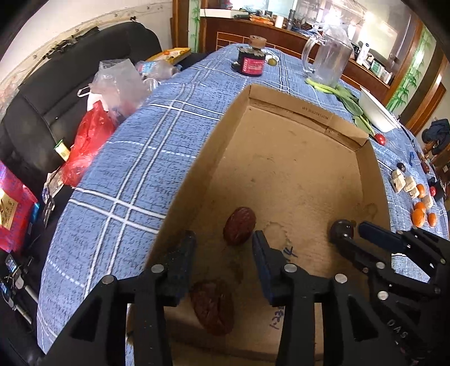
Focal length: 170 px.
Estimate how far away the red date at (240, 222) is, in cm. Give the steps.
Real size ≈ 3.4 cm
Edge pixels: (230, 245), (248, 207)
Size in pixels = √((248 − 230)² + (245 − 207)²) = 42 px
Distance from the camera = focal length × real size / size in pixels = 170 × 3.4 / 42 = 13.8 cm
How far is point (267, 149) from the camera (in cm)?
19.4
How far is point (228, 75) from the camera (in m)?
0.276
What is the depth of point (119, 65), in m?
0.431
